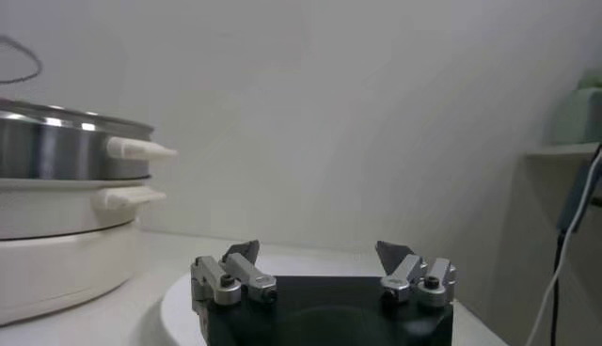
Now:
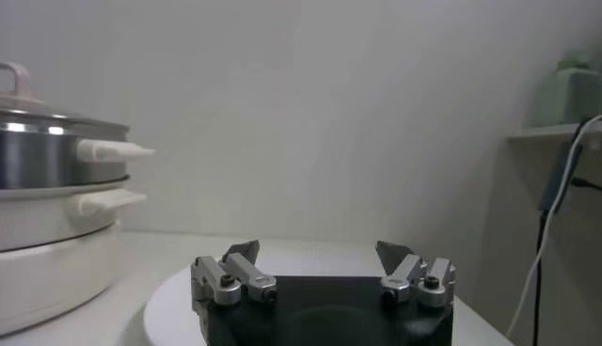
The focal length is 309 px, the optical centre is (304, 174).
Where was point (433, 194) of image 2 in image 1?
[446, 208]
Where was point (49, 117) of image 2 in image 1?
[83, 113]
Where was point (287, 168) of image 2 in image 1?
[301, 176]
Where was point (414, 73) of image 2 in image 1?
[431, 87]
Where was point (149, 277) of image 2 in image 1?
[163, 275]
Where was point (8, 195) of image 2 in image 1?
[42, 184]
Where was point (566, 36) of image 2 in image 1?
[588, 54]
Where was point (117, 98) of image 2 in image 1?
[141, 101]
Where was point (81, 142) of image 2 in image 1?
[111, 139]
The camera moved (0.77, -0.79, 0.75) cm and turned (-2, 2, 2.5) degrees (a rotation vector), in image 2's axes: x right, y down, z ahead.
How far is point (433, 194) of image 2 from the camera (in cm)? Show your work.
Same point in image 1: (446, 208)
Lens distortion: small
Corrected for the turn = (446, 208) rotated by (2, -2, -2.5) degrees = (434, 191)
Disparity in y = 191 − 194 = -3 px, too small to triangulate
Estimated depth ≈ 78.2 cm
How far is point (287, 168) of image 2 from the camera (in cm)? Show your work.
Same point in image 1: (301, 176)
Lens distortion: small
Corrected for the turn = (301, 176) rotated by (2, -2, -2.5) degrees = (290, 166)
Disparity in x = 290 − 287 = 3 px, too small to triangulate
Estimated depth ≈ 72.1 cm
